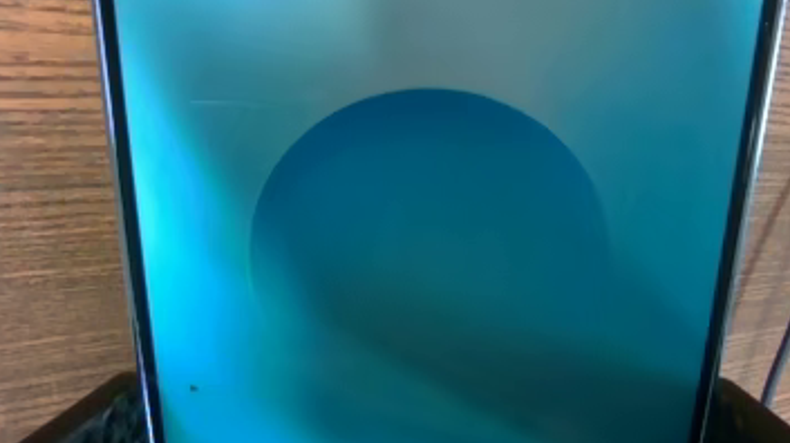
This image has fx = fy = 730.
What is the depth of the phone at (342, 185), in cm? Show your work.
Real span ≈ 6.9 cm
Edge pixels: (117, 185), (750, 185)
Span in the image = 750 − 117 = 633 px
Depth = focal length × real span / span in the image = 730 × 6.9 / 633 = 8.0 cm
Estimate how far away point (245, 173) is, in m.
0.077
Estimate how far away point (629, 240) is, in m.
0.080
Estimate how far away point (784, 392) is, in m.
0.304
